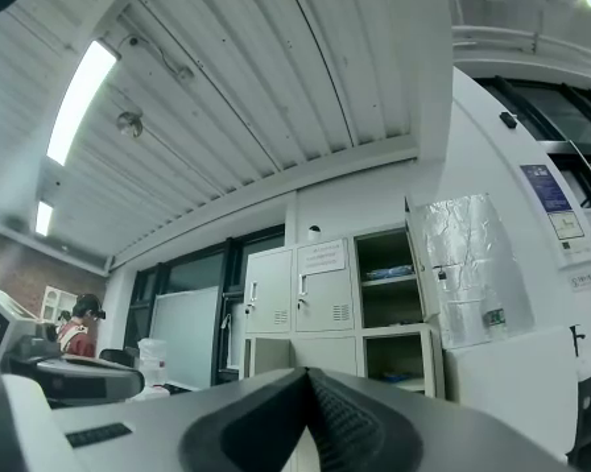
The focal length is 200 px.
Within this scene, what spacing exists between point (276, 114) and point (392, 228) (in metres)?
1.261

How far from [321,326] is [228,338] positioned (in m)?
1.517

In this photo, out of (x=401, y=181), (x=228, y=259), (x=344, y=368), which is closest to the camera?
(x=344, y=368)

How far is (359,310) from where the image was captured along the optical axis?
0.741 meters

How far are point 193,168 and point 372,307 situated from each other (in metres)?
2.025

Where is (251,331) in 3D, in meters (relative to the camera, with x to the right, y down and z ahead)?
(-0.229, 0.474, 0.917)

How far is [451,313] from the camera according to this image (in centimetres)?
61.9

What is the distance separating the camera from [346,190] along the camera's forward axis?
167.2 cm

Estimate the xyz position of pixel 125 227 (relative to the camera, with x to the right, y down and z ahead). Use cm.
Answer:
(-268.3, -23.4, 270.4)

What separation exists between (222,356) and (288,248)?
60.07 inches

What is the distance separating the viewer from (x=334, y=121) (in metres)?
1.528

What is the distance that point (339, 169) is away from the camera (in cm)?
169.2

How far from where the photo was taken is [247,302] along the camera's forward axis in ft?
3.323

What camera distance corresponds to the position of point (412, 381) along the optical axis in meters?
0.629

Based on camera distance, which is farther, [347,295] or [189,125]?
[189,125]

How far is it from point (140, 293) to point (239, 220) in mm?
2831

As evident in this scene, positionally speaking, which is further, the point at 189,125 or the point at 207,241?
the point at 207,241

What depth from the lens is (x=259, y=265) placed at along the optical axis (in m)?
1.095

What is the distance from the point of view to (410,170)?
4.871 feet

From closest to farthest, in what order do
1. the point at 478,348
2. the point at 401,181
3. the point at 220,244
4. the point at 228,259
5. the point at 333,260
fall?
the point at 478,348, the point at 333,260, the point at 401,181, the point at 228,259, the point at 220,244

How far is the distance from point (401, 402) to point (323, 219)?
1598mm

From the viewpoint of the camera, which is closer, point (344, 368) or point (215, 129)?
point (344, 368)

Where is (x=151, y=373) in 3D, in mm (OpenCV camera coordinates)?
(-1413, 1235, 1389)
